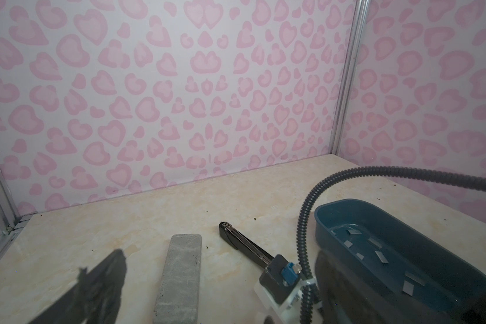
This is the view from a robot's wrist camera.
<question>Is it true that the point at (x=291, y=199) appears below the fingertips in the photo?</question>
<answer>No.</answer>
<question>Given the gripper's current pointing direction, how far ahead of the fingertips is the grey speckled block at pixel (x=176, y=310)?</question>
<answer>Looks like 4.0 in.</answer>
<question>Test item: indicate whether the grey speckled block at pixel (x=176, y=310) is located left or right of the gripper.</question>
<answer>Left.</answer>
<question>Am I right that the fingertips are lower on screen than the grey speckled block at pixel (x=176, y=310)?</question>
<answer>No.</answer>
